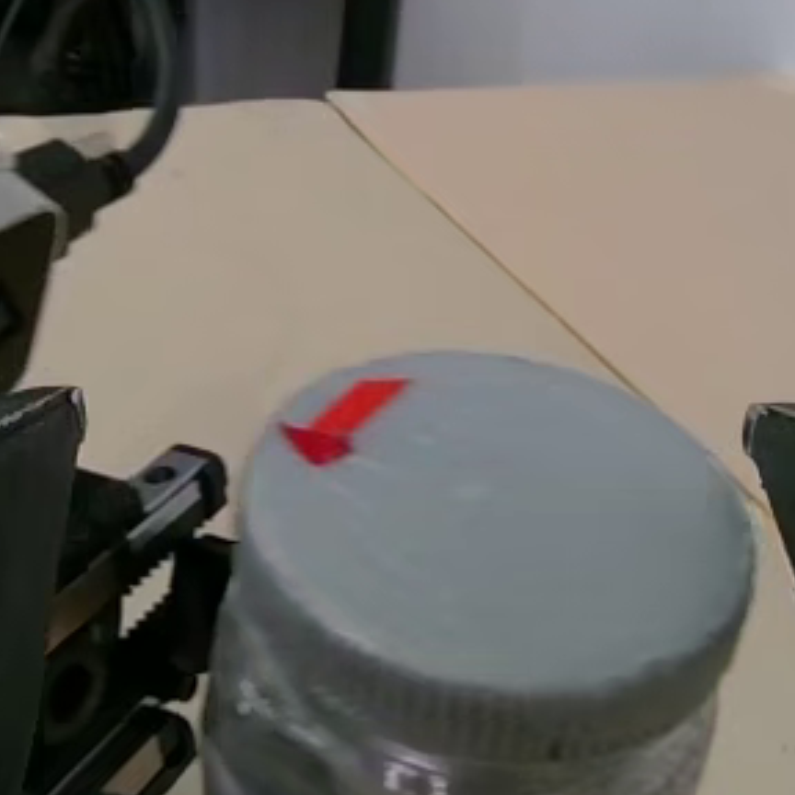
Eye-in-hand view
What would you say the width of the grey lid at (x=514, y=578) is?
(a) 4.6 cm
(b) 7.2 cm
(a)

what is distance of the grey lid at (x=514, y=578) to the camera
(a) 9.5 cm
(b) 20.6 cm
(a)

